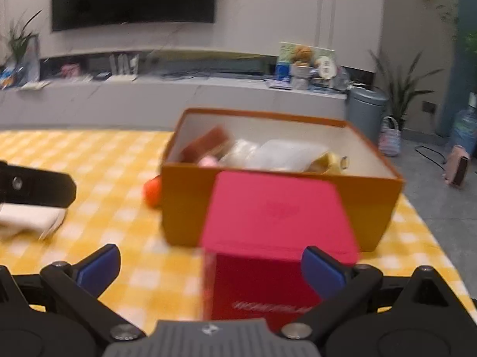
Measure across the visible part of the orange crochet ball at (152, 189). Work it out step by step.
Actual size ≈ 4.2 cm
Opposite edges: (152, 179), (152, 207)
Size in pixels = 207 - 179 = 28 px
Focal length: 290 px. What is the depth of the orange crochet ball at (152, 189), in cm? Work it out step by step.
Depth = focal length * actual size / size in pixels = 290 * 4.2 / 28 = 43.5 cm
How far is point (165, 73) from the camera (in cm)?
194.8
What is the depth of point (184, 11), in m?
1.635
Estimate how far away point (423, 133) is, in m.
1.951
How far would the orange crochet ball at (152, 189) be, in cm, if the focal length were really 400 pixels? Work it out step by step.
Depth = focal length * actual size / size in pixels = 400 * 4.2 / 28 = 60.0 cm
